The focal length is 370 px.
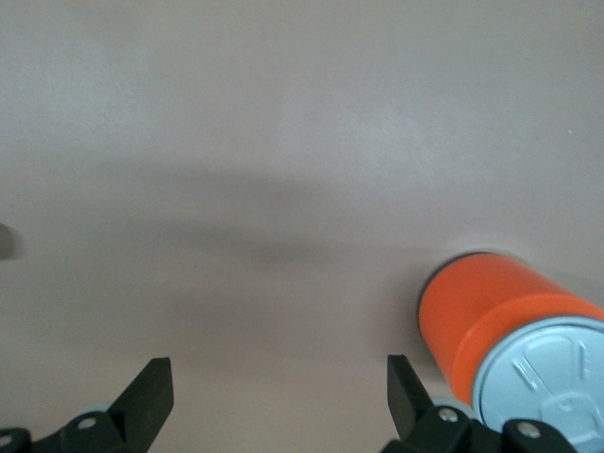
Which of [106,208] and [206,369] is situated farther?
[206,369]

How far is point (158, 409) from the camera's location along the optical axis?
0.14m

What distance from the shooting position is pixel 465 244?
525 mm

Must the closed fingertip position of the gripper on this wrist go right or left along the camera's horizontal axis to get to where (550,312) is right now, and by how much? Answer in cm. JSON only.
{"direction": "right", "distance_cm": 24.1}

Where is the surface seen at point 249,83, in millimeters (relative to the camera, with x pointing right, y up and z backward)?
(-77, 203, -512)

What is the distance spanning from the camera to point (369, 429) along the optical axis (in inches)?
23.46

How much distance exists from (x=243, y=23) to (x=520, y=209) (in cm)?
46.2

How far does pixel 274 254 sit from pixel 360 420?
310 mm

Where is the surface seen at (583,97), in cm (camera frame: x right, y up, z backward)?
(36.7, 17.1, -47.5)

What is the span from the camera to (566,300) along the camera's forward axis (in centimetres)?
35.3

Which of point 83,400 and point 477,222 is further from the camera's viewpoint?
point 83,400

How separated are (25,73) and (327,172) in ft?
1.55

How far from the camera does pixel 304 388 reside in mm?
593

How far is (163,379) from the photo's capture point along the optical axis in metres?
0.14

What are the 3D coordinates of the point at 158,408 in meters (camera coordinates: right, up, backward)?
(-0.055, -0.067, -0.136)

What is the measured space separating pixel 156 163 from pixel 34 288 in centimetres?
30.9

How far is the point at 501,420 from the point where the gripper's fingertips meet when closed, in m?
0.30

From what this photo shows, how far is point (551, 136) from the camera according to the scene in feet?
1.60

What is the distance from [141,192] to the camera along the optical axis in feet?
1.83

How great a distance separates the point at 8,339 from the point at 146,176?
1.294 ft

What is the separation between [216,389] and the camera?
0.61 m

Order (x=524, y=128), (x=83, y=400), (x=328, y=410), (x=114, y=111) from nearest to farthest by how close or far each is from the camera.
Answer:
(x=524, y=128), (x=114, y=111), (x=328, y=410), (x=83, y=400)

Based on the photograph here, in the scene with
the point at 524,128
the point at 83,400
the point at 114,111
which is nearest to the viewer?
the point at 524,128

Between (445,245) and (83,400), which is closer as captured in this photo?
(445,245)

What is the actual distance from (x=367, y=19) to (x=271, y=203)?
282 mm

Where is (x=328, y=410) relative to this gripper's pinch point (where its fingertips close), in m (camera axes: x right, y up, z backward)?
(0.051, -0.239, -0.432)

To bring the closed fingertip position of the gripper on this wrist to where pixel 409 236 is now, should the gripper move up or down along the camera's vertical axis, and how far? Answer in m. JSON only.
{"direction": "up", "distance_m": 0.048}
